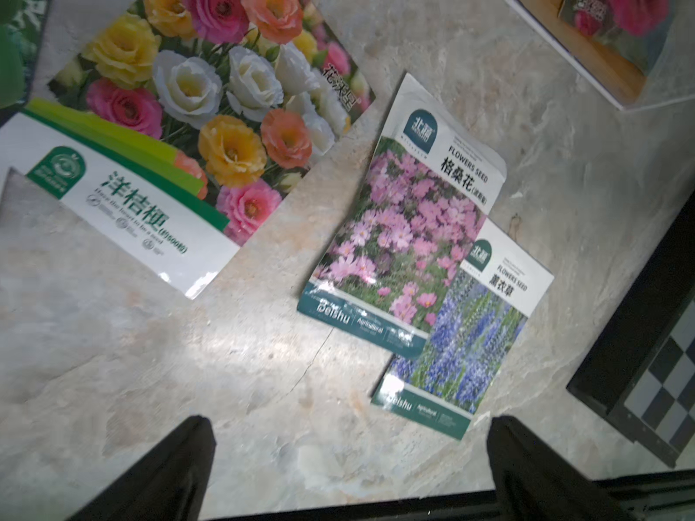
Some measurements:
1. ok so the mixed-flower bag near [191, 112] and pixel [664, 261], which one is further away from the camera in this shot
Pixel [664, 261]
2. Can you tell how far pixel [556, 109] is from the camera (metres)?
0.242 metres
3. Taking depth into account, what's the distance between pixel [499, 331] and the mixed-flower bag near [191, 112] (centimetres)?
28.7 centimetres
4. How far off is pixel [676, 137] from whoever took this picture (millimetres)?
291 millimetres
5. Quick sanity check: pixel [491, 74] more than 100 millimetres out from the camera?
Yes
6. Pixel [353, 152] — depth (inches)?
7.9 inches
